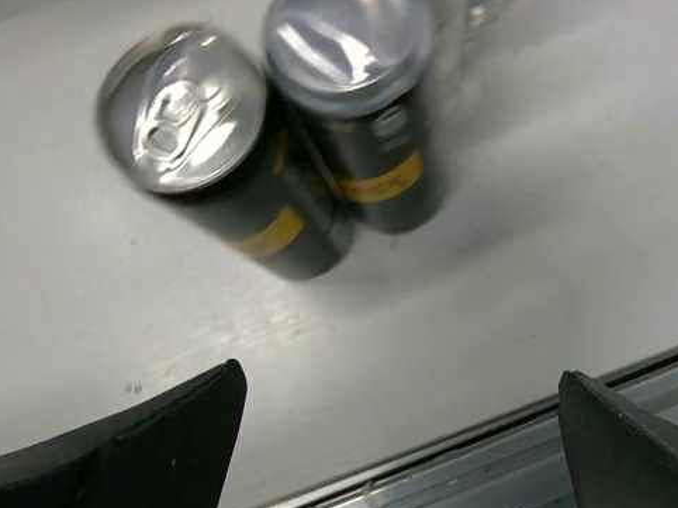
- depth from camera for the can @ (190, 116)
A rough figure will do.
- 17 cm
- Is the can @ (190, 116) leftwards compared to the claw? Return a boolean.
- true
